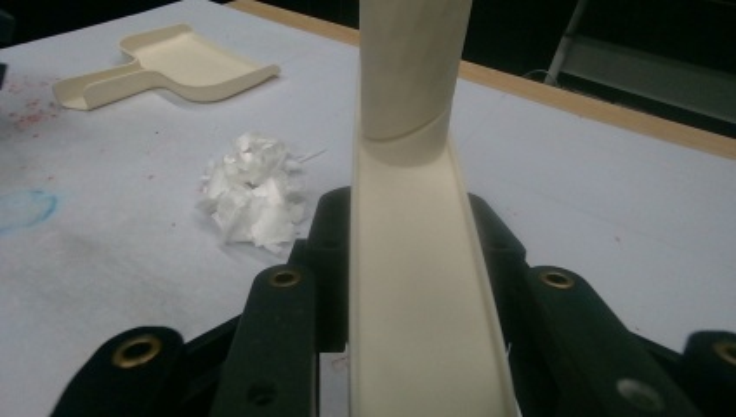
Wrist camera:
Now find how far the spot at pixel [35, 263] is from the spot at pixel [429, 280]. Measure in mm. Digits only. 260
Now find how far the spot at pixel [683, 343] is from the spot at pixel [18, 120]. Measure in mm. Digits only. 522
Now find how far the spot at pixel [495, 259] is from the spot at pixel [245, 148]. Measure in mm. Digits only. 259
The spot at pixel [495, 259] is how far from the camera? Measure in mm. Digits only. 81
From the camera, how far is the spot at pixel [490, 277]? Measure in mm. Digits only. 79
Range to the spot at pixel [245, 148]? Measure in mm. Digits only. 300
